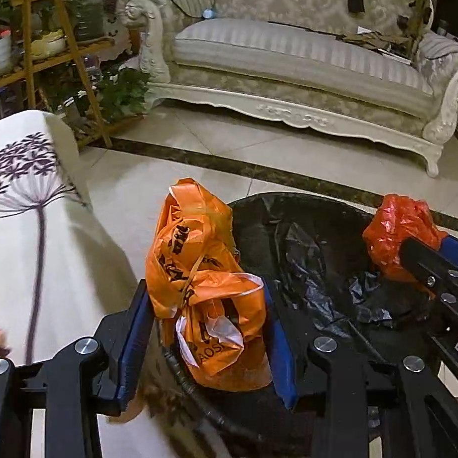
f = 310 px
Prompt: Would a gripper starting at the right edge of the image have less or more risk of hitting the red plastic bag near column 401, row 217 than one at the left edge?
Response: more

Prompt: If air were blown at the red plastic bag near column 401, row 217 from the outside inward toward the photo's middle, which way would the red plastic bag near column 401, row 217 be pushed, right or left?
Response: left

